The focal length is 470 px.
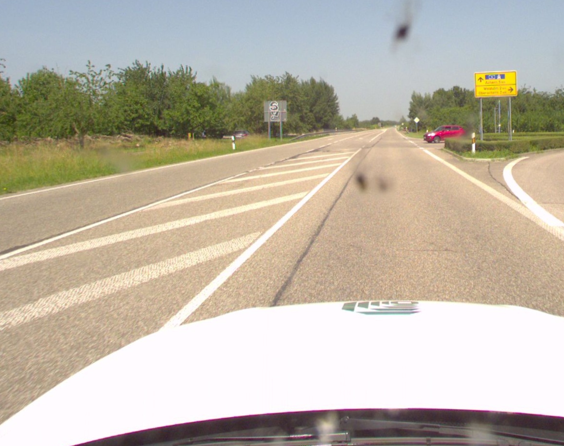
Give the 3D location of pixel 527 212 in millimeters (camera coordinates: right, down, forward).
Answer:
(4181, -108, 7531)

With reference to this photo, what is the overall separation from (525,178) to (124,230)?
9904 mm

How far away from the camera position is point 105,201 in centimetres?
1125

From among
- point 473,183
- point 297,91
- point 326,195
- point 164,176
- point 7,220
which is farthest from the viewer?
point 297,91

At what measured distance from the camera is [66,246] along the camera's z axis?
7095mm

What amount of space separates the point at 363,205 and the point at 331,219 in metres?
1.48

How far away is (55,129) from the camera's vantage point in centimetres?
3515

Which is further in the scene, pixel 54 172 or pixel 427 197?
pixel 54 172

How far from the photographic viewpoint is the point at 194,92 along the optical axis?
159ft

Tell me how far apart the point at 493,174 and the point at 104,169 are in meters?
13.2

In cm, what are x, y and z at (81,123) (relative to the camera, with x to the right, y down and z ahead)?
(-1349, -694, 3491)

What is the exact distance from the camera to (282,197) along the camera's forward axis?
10.5 m

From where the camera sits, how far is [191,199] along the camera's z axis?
1083cm

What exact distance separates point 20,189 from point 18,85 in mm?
40660

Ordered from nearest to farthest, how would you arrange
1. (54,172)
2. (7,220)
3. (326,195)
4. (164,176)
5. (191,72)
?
(7,220)
(326,195)
(164,176)
(54,172)
(191,72)

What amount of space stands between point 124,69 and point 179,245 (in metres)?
54.0

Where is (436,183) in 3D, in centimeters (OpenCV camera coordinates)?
(404, -95, 1186)

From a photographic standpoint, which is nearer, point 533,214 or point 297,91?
point 533,214

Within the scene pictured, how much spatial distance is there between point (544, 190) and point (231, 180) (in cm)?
863

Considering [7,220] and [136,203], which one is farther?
[136,203]

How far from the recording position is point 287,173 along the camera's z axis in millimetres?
15800

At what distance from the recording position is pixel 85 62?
114 feet

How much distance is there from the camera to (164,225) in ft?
26.7
